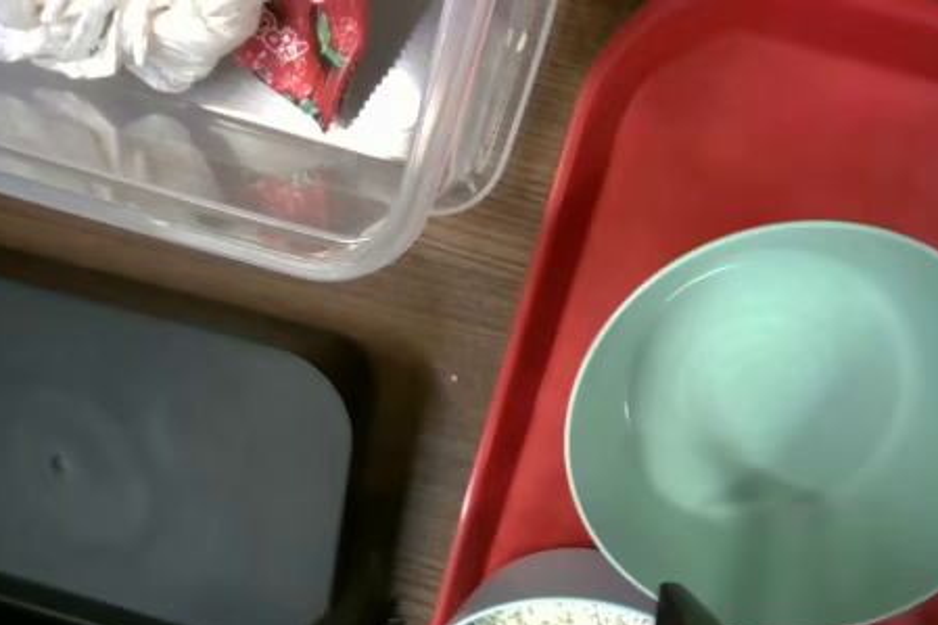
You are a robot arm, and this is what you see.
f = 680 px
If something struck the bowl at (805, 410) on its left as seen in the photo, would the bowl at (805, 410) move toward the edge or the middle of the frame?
The edge.
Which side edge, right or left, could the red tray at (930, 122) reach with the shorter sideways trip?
Right.
